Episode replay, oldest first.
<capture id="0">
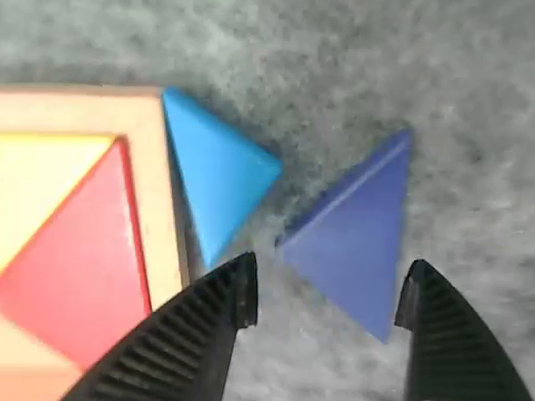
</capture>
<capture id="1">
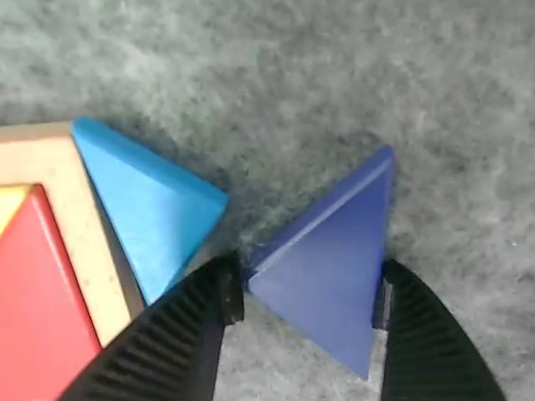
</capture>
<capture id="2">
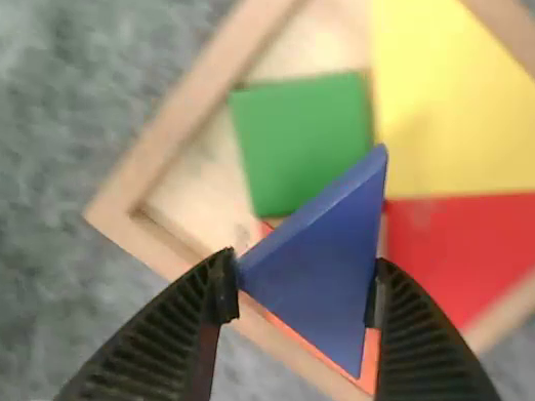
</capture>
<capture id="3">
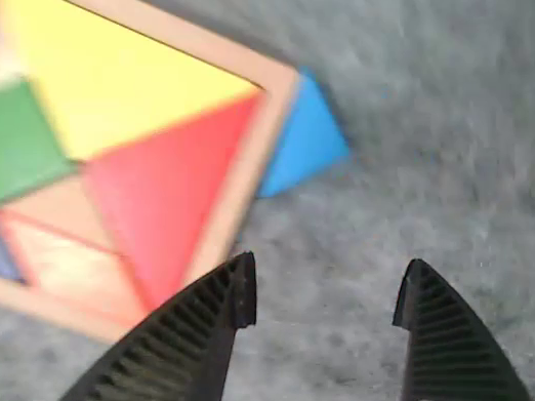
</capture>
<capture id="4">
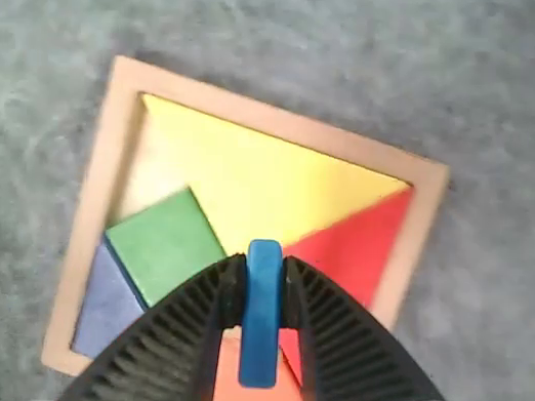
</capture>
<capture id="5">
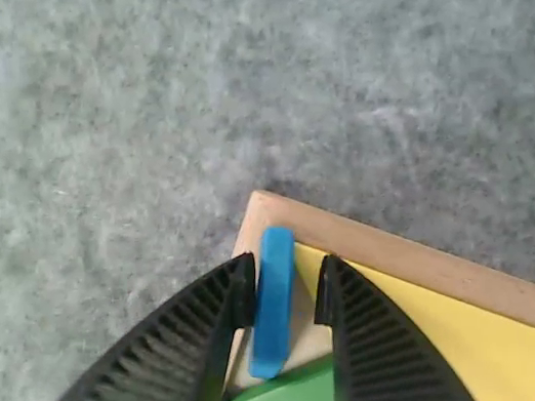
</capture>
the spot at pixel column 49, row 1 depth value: 5.9 in.
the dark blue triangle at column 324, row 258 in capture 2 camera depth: 4.4 in.
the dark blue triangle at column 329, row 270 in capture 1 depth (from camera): 4.4 in.
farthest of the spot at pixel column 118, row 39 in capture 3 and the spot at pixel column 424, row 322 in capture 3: The spot at pixel column 118, row 39 in capture 3.
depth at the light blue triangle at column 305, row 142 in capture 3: 6.6 in.
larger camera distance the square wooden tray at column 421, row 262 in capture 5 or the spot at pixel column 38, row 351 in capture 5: The spot at pixel column 38, row 351 in capture 5.
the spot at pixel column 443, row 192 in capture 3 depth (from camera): 7.1 in.
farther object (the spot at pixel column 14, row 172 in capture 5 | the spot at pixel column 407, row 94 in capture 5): The spot at pixel column 14, row 172 in capture 5.
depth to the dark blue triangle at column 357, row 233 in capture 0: 5.0 in.
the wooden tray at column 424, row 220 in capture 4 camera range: 6.5 in.
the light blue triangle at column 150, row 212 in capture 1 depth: 4.1 in.
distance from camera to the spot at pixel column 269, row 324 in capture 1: 5.0 in.
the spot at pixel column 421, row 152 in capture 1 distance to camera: 3.9 in.
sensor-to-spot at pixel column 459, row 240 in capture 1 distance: 4.3 in.
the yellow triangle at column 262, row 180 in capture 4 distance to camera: 6.7 in.
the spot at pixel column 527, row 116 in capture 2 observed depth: 4.9 in.
